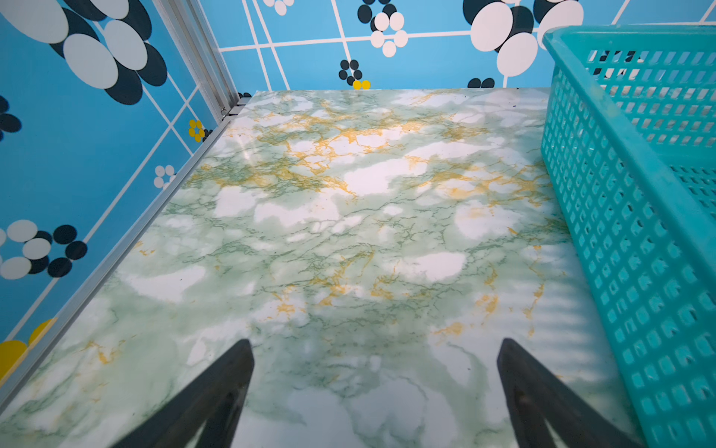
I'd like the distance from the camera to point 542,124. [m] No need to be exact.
about 0.32 m
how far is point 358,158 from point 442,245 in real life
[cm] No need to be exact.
about 14 cm
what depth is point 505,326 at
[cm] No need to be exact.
about 17 cm
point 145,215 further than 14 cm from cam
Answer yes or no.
yes
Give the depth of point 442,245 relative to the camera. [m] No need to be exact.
about 0.21 m
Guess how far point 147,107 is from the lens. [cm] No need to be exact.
about 31 cm
